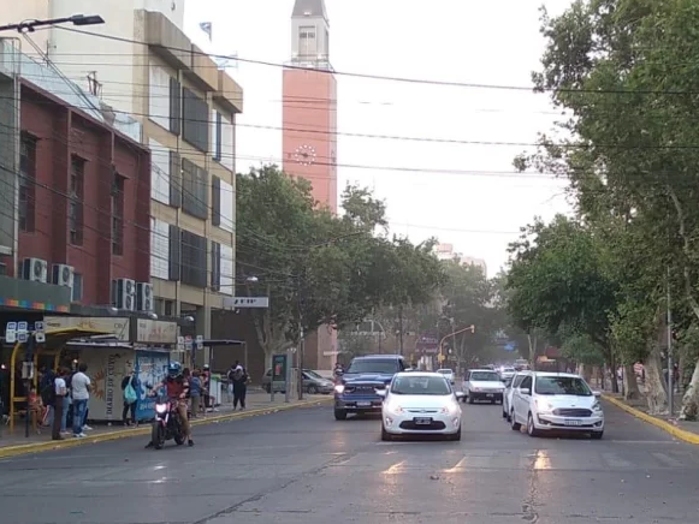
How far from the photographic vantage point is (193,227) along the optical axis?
47780mm

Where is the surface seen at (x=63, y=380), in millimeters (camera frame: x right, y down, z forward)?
(-6558, 2715, 23457)

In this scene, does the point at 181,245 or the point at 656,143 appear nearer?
the point at 656,143

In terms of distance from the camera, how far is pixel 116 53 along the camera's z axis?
43127 mm

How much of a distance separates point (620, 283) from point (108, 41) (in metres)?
23.5

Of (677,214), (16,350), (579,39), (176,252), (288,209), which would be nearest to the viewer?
(16,350)

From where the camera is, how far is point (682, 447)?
71.7 feet

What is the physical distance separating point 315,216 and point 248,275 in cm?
555

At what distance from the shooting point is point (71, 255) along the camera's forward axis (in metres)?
34.6

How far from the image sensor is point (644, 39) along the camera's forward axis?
97.4 ft

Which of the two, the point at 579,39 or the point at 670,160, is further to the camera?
the point at 579,39

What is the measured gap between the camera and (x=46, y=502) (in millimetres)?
12991

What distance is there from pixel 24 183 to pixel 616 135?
17.7 m

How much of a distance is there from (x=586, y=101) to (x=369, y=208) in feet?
130

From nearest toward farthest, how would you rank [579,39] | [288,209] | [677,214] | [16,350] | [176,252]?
[16,350] < [677,214] < [579,39] < [176,252] < [288,209]

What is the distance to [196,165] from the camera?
156ft

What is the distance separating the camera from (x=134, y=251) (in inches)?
1581

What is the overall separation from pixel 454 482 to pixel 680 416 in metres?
18.2

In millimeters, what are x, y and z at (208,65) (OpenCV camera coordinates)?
(-6677, -9335, 48362)

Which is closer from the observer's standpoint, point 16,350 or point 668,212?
point 16,350

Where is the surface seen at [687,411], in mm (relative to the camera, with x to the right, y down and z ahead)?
(10048, 4453, 29984)

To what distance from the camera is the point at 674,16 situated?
25381 mm

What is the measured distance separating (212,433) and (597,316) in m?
25.8
